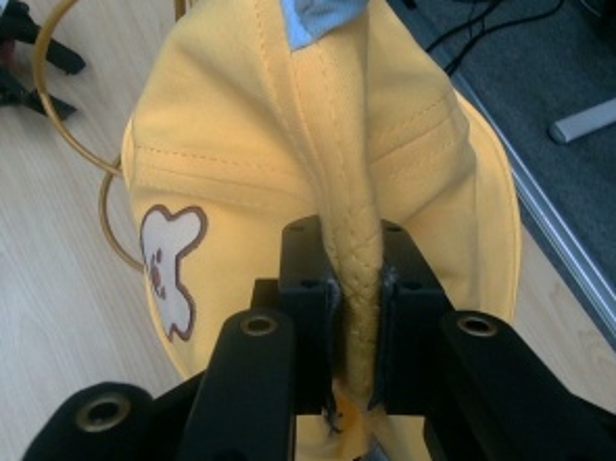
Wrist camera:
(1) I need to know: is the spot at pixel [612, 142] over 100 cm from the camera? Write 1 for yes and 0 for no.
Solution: 1
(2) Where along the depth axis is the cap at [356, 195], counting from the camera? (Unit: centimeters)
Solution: 8.8 cm
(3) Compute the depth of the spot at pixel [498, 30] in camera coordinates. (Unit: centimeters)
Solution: 152.1 cm
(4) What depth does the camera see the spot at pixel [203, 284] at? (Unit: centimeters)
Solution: 13.0 cm
